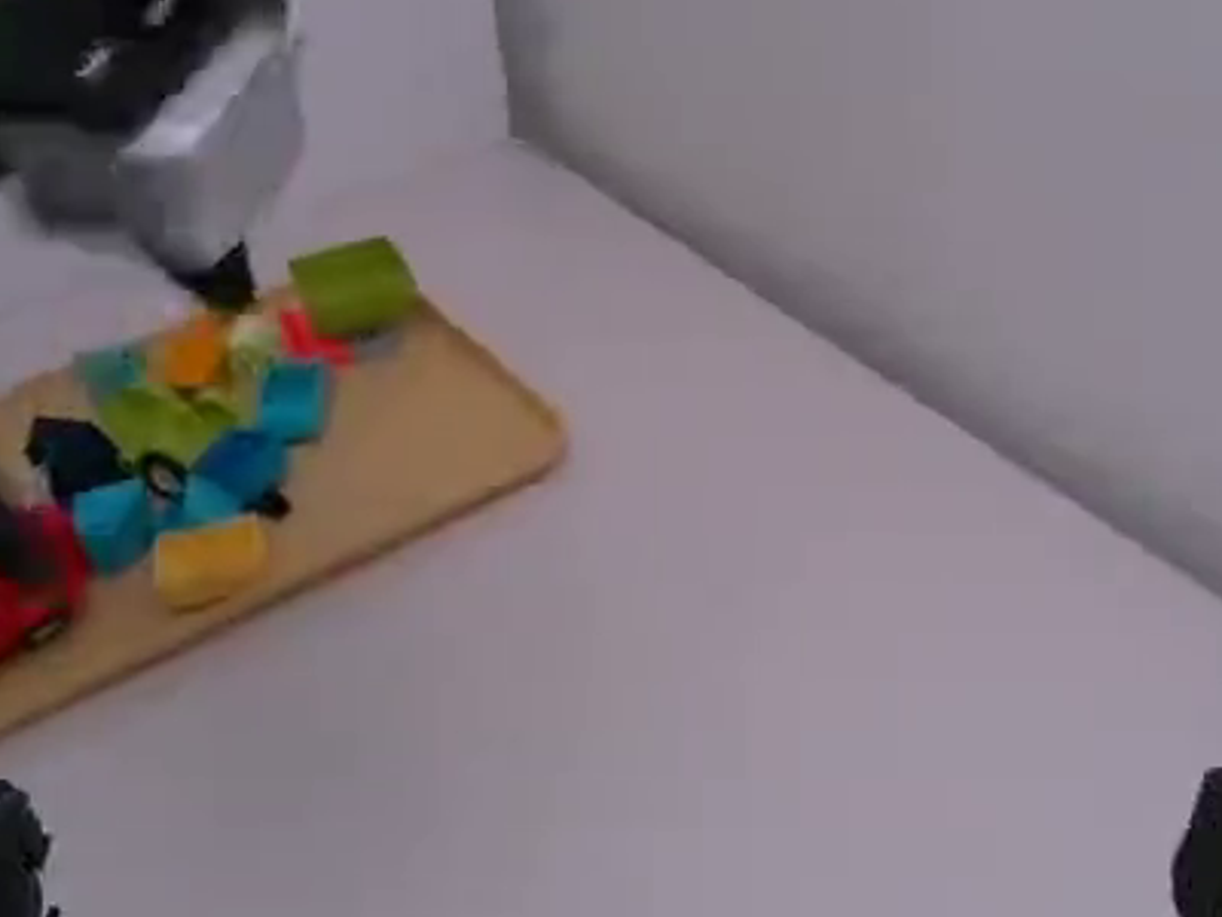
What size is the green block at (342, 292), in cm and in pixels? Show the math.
True span ~ 7.0 cm
Edge pixels: (299, 304), (414, 275)
Span in the image = sqrt((414 - 299)**2 + (304 - 275)**2) = 119 px
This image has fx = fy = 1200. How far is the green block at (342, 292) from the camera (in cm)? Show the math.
Depth = focal length * true span / span in the image = 1200 * 7.0 / 119 = 70.6 cm
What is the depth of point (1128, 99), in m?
0.49
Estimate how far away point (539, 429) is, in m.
0.65
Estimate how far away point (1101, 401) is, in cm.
56.1
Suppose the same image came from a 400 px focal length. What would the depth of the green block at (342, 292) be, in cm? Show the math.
Depth = focal length * true span / span in the image = 400 * 7.0 / 119 = 23.5 cm
